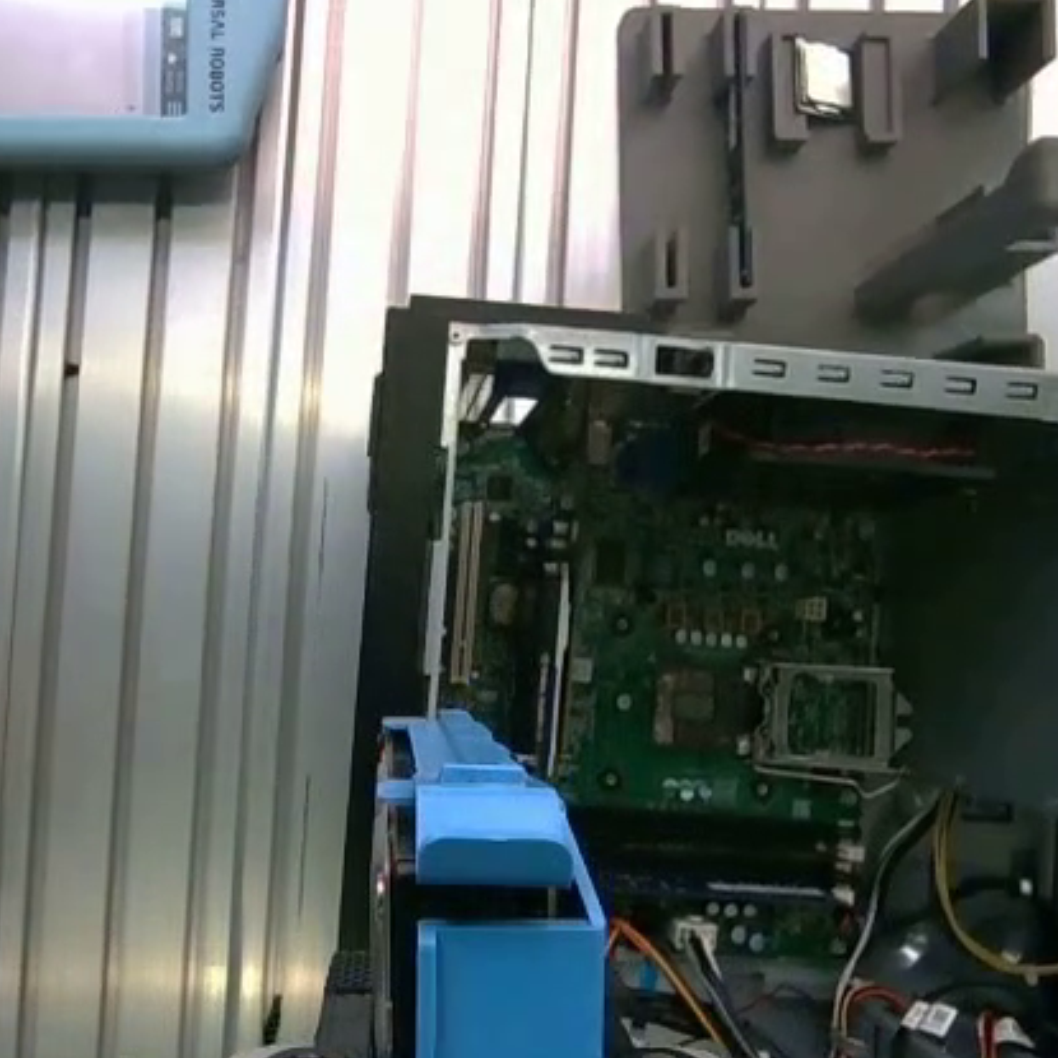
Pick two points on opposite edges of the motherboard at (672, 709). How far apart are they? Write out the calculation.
True size: about 21.5 cm
Endpoints: (660, 910), (689, 442)
Apparent size = sqrt((689 - 660)^2 + (910 - 442)^2) = 469 px
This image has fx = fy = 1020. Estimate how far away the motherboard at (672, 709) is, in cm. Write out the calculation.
Depth = focal length * true size / apparent size = 1020 * 21.5 / 469 = 46.8 cm
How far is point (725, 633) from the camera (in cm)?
48.9
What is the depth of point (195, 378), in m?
0.505
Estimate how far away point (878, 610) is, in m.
0.492
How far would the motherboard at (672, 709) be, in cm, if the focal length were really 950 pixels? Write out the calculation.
Depth = focal length * true size / apparent size = 950 * 21.5 / 469 = 43.6 cm
